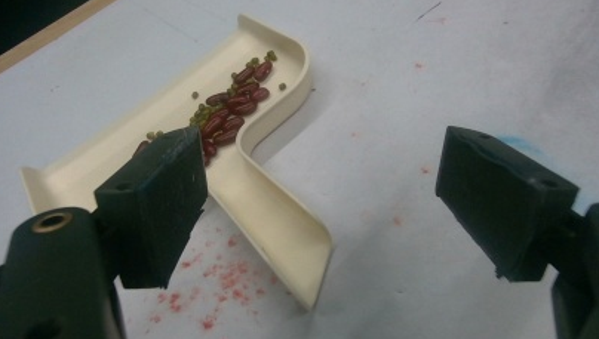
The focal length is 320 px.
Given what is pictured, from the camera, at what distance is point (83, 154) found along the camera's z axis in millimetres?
219

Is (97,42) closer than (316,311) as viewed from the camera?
No

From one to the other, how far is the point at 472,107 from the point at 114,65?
0.889 ft

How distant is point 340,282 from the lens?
0.443ft

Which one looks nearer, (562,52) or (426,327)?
(426,327)

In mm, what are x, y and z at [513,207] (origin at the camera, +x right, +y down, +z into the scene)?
(50, 9, 73)

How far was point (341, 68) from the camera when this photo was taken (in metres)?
0.203

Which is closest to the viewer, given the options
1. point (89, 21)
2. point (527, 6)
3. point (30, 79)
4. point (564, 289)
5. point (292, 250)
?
point (564, 289)

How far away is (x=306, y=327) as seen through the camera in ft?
0.422

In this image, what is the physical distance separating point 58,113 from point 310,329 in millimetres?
252

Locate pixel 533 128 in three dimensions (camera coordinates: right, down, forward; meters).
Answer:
(0.112, -0.020, 0.151)

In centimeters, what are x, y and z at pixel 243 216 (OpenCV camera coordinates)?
(-2.8, 2.4, 16.3)

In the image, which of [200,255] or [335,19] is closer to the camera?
[200,255]

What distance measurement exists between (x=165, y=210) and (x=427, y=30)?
7.68 inches

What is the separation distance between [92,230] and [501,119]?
17.4 centimetres

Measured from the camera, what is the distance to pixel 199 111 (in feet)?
0.676

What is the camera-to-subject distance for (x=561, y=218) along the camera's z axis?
6.8cm

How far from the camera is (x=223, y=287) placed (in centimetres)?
14.5

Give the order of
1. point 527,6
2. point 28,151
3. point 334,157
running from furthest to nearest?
point 28,151
point 527,6
point 334,157

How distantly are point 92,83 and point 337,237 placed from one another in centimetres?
24.1

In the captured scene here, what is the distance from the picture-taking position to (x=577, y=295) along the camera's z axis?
0.062 metres

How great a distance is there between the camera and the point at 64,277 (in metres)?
0.055

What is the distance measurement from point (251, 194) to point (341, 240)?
54mm
